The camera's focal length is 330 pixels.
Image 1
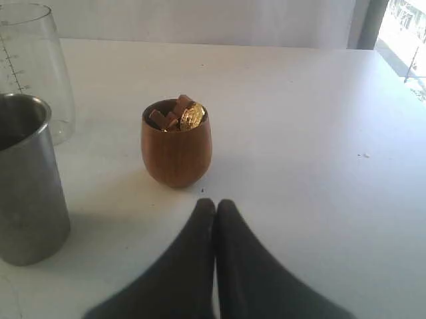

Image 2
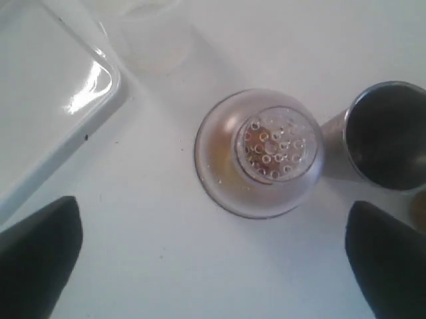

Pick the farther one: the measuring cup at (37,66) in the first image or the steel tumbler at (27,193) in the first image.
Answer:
The measuring cup, it's more distant.
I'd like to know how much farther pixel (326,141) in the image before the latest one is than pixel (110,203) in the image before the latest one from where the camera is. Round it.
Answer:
Roughly 9 centimetres farther from the camera.
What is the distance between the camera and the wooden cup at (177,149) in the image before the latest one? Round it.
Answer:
Depth: 31 centimetres.
